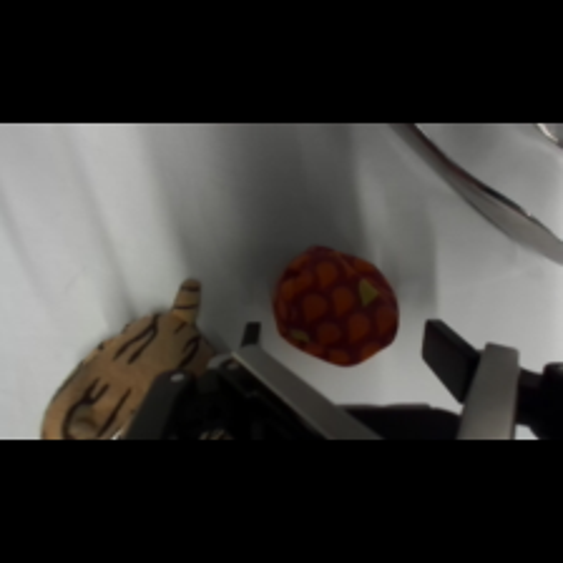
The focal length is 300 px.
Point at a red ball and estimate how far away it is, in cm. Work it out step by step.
Position in the image: (335, 305)
Opposite edges: (279, 278), (394, 336)
Apparent size = √((394 − 279)² + (336 − 278)²) = 129 px
Physical size ≈ 6.5 cm
Depth = focal length × physical size ÷ apparent size = 300 × 6.5 ÷ 129 = 15.1 cm
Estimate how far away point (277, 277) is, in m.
0.184
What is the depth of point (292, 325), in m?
0.153
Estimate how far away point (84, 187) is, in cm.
16.6
